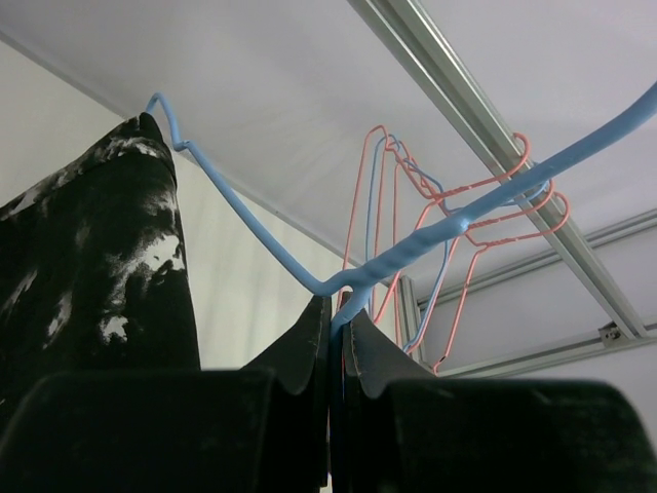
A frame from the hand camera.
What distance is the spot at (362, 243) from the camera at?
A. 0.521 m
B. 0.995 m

B. 0.995 m

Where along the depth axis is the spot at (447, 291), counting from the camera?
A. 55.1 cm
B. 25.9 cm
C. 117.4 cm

C. 117.4 cm

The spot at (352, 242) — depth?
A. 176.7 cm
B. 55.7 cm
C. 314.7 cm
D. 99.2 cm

D. 99.2 cm

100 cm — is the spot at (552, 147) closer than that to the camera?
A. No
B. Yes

B. Yes

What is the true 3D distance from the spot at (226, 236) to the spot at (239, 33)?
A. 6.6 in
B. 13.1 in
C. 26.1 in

B. 13.1 in

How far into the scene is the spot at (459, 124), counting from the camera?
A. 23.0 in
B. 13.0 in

B. 13.0 in

